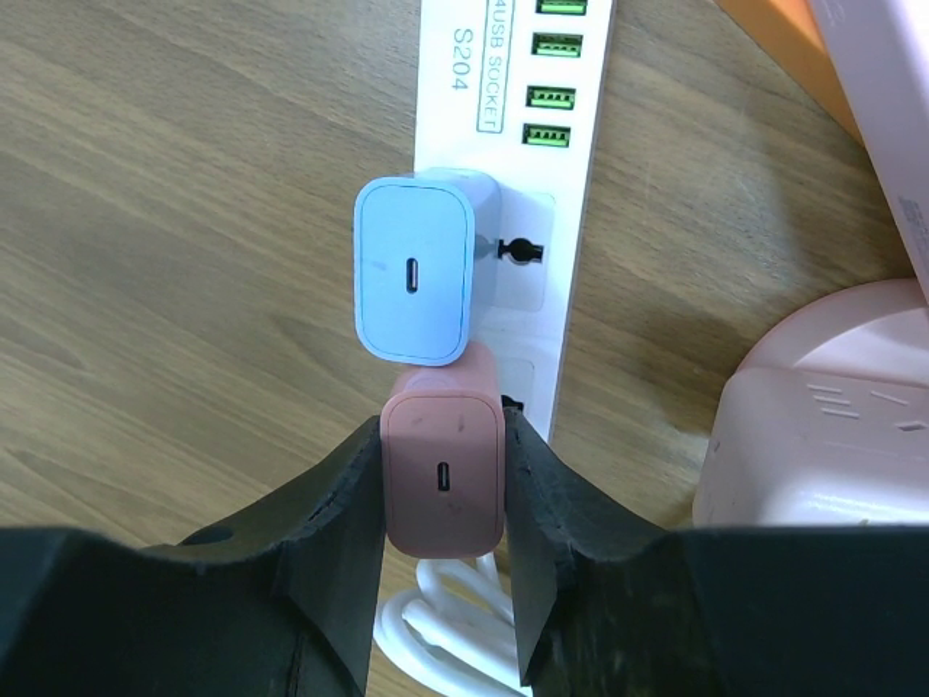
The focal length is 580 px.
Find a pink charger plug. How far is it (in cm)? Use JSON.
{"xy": [443, 429], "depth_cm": 12.3}
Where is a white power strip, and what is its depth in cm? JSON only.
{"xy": [485, 50], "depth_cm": 14.8}
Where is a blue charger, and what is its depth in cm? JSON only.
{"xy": [427, 225], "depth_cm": 12.4}
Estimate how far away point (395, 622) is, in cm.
18.7
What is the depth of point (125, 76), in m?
0.204
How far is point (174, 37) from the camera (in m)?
0.196
